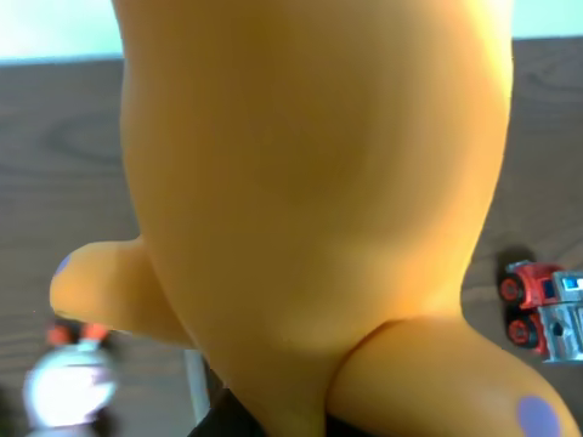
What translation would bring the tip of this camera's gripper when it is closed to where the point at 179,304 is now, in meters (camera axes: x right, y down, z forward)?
(-0.019, -0.019, -0.026)

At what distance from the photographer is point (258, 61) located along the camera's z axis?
0.176 ft

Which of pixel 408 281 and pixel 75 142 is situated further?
pixel 75 142

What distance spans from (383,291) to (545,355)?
0.401m

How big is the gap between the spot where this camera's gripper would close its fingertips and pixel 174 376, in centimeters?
27.7

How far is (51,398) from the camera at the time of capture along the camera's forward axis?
273mm

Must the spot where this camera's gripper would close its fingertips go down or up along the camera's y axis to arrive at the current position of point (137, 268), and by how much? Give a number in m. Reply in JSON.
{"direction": "up", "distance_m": 0.023}

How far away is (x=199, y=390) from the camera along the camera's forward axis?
0.334 meters

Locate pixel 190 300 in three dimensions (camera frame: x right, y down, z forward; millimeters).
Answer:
(-17, 14, 68)

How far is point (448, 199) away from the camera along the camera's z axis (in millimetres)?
61

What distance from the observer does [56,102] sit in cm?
40.4

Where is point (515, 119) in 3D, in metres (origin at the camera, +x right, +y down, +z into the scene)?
(0.295, -0.130, 0.516)

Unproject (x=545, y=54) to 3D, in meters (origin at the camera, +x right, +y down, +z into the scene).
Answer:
(0.374, -0.242, 0.575)

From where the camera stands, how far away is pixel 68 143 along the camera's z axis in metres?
0.391

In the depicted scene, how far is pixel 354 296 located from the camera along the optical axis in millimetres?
60

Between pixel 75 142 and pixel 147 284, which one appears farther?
pixel 75 142

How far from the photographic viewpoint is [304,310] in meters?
0.061

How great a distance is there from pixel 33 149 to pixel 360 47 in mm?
423

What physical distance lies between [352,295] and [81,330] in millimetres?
338

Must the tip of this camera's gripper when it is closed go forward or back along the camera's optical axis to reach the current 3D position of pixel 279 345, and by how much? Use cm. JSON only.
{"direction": "back", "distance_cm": 3.2}

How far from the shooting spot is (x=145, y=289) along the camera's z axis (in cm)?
8.2

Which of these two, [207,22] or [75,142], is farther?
[75,142]

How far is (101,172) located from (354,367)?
387 millimetres

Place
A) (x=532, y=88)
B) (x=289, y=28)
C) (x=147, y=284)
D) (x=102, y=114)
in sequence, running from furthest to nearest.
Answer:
(x=532, y=88), (x=102, y=114), (x=147, y=284), (x=289, y=28)

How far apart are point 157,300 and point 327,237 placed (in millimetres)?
43

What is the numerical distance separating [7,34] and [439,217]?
468 mm

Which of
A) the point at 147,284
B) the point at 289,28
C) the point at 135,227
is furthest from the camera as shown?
the point at 135,227
